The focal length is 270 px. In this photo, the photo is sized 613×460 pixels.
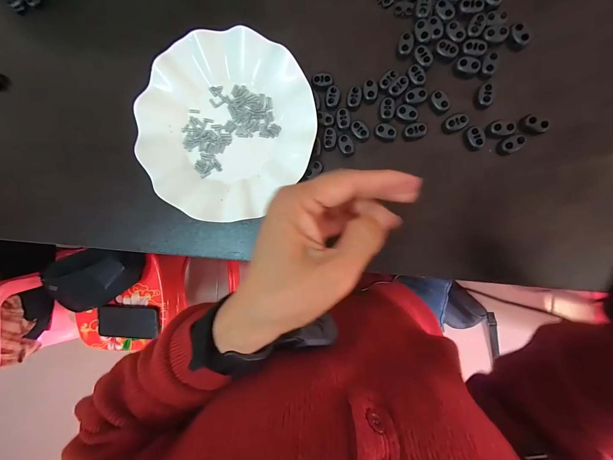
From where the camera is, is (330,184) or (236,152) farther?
(236,152)

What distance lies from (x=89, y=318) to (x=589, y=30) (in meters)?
1.003

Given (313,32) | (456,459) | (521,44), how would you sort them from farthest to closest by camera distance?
(313,32)
(521,44)
(456,459)

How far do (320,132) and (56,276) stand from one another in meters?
0.730

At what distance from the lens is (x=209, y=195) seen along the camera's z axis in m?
0.285

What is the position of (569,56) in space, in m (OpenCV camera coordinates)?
(0.230, -0.153, 0.239)

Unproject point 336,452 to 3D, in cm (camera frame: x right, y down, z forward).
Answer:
(1.6, 11.8, 14.5)

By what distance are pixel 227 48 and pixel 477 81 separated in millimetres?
242

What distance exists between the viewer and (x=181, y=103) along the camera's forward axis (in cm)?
28.9

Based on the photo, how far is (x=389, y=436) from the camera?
0.510 feet

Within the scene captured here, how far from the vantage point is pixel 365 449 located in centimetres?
14.3

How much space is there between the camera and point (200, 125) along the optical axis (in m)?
0.290

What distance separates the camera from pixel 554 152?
9.77 inches

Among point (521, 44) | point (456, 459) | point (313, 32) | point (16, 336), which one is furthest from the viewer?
point (16, 336)

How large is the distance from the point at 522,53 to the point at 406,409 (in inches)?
12.29

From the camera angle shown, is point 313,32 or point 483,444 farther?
point 313,32

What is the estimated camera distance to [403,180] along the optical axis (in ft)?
0.547

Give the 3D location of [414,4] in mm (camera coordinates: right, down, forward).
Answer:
(101, -211, 255)

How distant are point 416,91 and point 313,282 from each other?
8.48 inches

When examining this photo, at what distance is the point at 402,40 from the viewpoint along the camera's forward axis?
10.09 inches

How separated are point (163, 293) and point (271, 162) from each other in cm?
55.0

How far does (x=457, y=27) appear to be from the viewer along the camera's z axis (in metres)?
0.248
